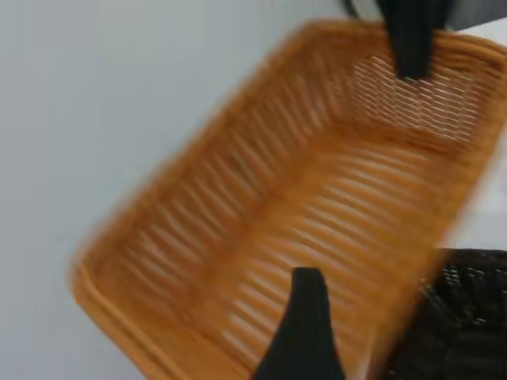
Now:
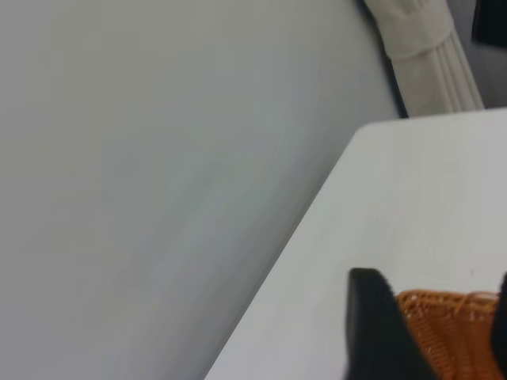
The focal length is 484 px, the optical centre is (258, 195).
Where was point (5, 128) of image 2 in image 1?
out of view
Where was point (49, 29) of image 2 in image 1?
out of view
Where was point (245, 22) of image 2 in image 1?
out of view
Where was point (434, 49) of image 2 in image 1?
out of view
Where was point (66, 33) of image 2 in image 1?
out of view
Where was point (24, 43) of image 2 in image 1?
out of view
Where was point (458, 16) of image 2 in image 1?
out of view
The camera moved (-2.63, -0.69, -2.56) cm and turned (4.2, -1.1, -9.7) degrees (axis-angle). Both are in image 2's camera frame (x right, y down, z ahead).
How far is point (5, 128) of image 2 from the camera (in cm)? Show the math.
In image 1: out of view, so can't triangulate
Estimated depth ≈ 52.5 cm
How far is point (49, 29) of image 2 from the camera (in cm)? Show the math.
In image 1: out of view, so can't triangulate
Estimated depth ≈ 55.6 cm
